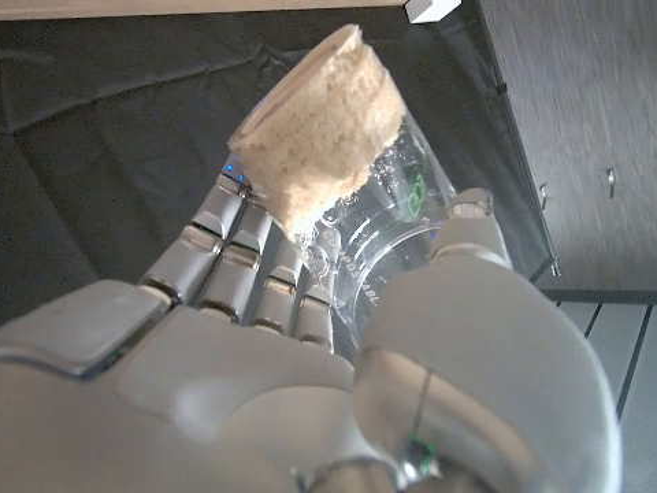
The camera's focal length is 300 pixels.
farther of the surface at (x=529, y=110) and the surface at (x=200, y=81) - The surface at (x=529, y=110)
the surface at (x=581, y=289) → the surface at (x=623, y=125) length - 2.9 feet
the surface at (x=483, y=43) camera depth - 3.3 feet
larger camera distance the surface at (x=609, y=188) or the surface at (x=581, y=289) - The surface at (x=581, y=289)
the surface at (x=623, y=125) depth estimate - 5.1 feet
range the surface at (x=529, y=110) to the surface at (x=483, y=43) - 3.3 feet
depth of the surface at (x=634, y=199) - 5.4 feet
